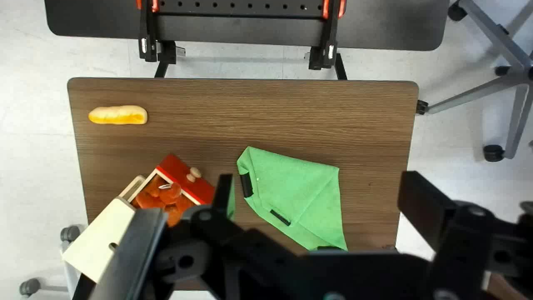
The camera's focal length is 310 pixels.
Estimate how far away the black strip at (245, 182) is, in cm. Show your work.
Real size ≈ 4.7 cm
Opposite edges: (244, 174), (249, 196)
Apparent size = √((249 - 244)² + (196 - 174)²) = 23 px
Depth = focal length × real size / apparent size = 310 × 4.7 / 23 = 63.3 cm
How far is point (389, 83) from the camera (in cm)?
55.1
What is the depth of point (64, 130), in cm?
138.1
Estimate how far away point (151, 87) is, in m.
0.556
